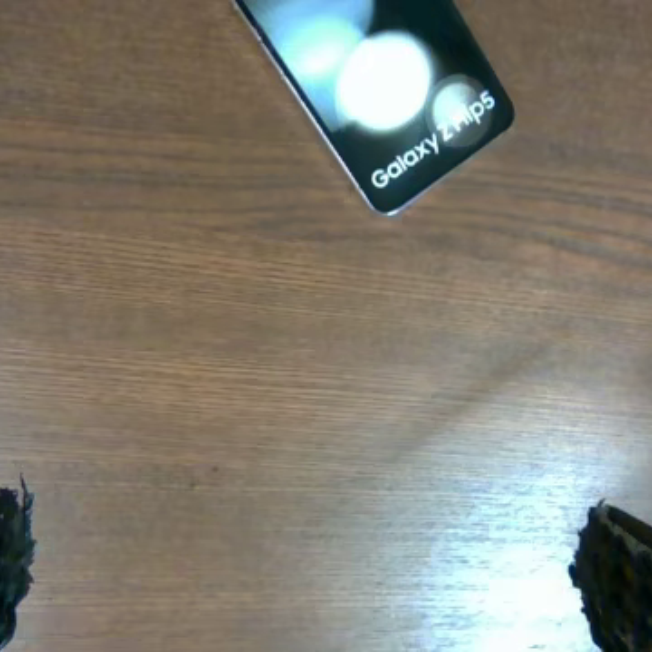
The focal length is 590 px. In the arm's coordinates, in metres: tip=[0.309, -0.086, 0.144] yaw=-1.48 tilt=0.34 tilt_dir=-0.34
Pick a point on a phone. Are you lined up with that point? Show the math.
Phone: pixel (384, 69)
Going straight down, the gripper lands at: (260, 351)
Offset right in the picture ≈ 0.048 m
Offset up in the picture ≈ 0.112 m
Picture right, in the arm's axes = (cos(yaw), sin(yaw)) = (cos(-1.48), sin(-1.48)) = (0.091, -0.996)
Picture up, in the arm's axes = (-sin(yaw), cos(yaw)) = (0.996, 0.091)
Move = offset right * picture right + offset up * picture up = 0.048 * (0.091, -0.996) + 0.112 * (0.996, 0.091) = (0.116, -0.038) m
New position = tip + move = (0.309, -0.086) + (0.116, -0.038) = (0.425, -0.124) m
Length of the move = sqrt(0.116^2 + (-0.038)^2) = 0.122 m
Lined up (within 0.02 m)? 0.122 >= 0.02, so no
